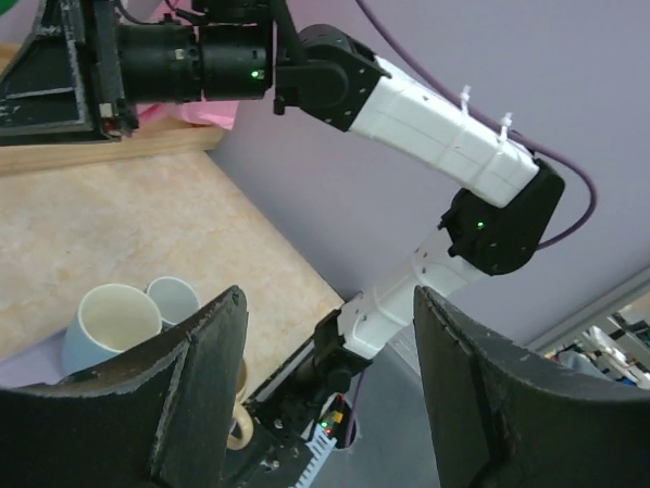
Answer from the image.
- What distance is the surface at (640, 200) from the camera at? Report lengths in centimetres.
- 63.7 cm.
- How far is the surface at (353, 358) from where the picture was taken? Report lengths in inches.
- 21.7 in.
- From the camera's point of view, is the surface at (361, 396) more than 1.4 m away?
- No.
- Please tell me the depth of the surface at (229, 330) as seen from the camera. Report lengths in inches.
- 4.8 in.
